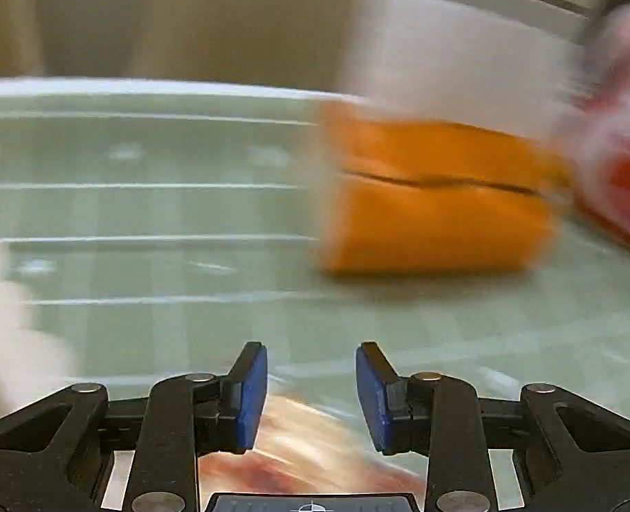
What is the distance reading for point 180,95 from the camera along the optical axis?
339 millimetres

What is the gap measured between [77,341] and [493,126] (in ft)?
0.847

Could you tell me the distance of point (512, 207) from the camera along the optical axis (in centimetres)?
29.9

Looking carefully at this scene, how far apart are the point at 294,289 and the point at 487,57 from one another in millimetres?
170

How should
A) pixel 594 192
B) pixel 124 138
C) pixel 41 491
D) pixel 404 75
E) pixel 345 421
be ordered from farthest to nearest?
1. pixel 594 192
2. pixel 124 138
3. pixel 404 75
4. pixel 345 421
5. pixel 41 491

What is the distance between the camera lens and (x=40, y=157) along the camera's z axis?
0.303m

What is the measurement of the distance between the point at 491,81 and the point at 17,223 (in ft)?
0.955

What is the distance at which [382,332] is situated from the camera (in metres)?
0.282

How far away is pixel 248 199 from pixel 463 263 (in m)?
0.142

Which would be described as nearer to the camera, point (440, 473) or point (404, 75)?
point (440, 473)

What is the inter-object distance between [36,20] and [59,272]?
36.56 inches

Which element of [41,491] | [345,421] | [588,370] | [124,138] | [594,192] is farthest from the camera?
[594,192]

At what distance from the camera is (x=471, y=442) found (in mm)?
77

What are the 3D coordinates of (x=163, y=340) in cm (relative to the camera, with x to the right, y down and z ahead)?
(-7.5, 4.2, 24.9)

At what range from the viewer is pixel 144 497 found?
6.3cm

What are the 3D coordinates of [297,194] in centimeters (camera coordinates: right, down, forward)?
(-1.2, -4.1, 34.4)

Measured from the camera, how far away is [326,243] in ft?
0.938

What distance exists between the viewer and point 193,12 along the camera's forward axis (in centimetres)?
71.2

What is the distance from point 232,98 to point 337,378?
0.209 m

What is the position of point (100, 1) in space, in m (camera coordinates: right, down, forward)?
(-0.444, -0.520, 0.911)

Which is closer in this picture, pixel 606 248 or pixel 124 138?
pixel 124 138

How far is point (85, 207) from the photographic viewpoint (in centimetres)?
29.6

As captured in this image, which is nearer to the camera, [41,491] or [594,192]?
[41,491]
